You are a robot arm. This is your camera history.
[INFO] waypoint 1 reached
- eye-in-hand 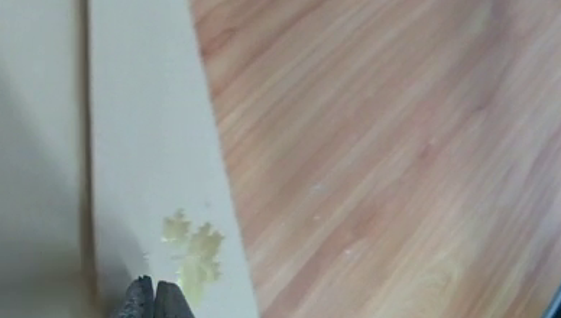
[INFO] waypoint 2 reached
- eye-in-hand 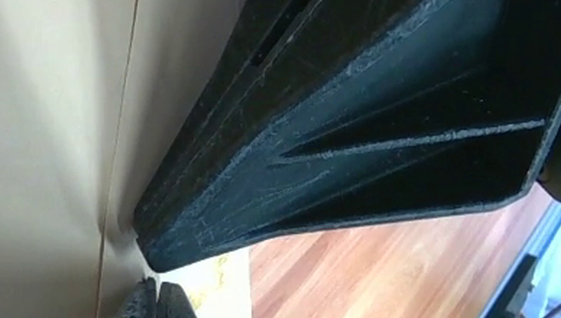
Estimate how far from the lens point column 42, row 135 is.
Roughly 11 centimeters.

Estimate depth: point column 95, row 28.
Roughly 12 centimeters.

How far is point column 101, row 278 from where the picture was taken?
Roughly 13 centimeters.

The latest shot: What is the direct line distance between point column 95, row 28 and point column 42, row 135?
Roughly 2 centimeters.

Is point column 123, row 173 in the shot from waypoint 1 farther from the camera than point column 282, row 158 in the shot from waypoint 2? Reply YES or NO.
YES.

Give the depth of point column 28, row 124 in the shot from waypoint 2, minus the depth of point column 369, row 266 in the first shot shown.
-16 centimeters.

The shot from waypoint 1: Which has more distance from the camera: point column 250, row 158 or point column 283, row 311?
Point column 283, row 311.

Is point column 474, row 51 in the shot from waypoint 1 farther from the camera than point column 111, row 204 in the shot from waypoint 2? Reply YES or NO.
YES.

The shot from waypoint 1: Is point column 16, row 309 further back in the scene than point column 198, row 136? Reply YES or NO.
NO.

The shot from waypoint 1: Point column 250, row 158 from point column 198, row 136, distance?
Roughly 3 centimeters.

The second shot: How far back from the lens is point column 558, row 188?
Roughly 14 centimeters.

